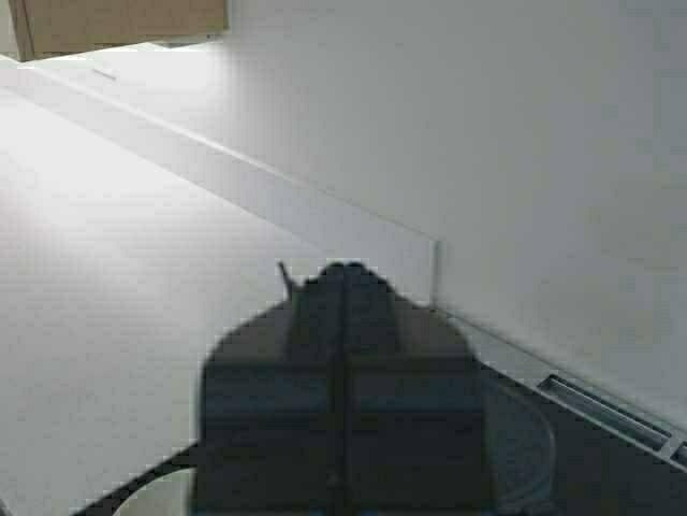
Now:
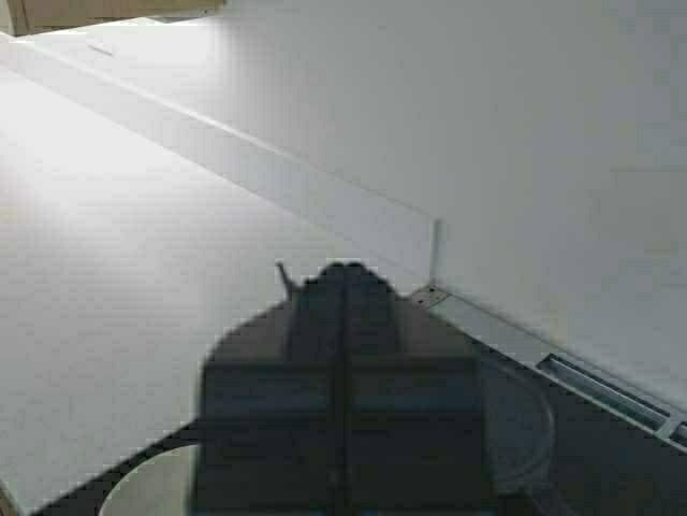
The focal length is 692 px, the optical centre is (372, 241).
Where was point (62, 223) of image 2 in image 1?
[64, 241]
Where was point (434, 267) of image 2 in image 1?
[433, 286]
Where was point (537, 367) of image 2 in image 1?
[536, 386]
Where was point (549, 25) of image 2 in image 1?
[546, 44]
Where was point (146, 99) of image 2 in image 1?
[150, 122]
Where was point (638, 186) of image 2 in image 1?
[635, 202]
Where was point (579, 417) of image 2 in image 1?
[578, 436]
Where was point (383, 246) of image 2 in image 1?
[383, 266]
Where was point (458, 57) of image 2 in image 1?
[458, 77]
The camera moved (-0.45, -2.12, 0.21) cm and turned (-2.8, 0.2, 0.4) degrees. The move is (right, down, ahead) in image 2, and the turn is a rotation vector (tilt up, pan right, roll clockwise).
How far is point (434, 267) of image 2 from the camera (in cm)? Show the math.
Same point in image 1: (433, 286)
Lens distortion: small
With the camera's turn undone = (433, 286) rotated by (2.8, -0.2, -0.4) degrees = (431, 252)
Disparity in y = 252 - 267 = -15 px
Pixels from centre = 252 - 241 = 11 px
Depth = (focal length * move down - pixels from centre * move ahead) / disparity = (692 * (-2.12) - 11 * 0.21) / (-15) = (-1467.04 - 2.31) / (-15) = -1469.35 / (-15) = 98.0 cm
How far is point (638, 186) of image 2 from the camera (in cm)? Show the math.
Same point in image 1: (635, 202)
Lens distortion: small
With the camera's turn undone = (635, 202) rotated by (2.8, -0.2, -0.4) degrees = (633, 166)
Disparity in y = 166 - 186 = -20 px
Pixels from centre = 166 - 241 = -75 px
Depth = (focal length * move down - pixels from centre * move ahead) / disparity = (692 * (-2.12) - (-75) * 0.21) / (-20) = (-1467.04 - (-15.75)) / (-20) = -1451.29 / (-20) = 72.6 cm
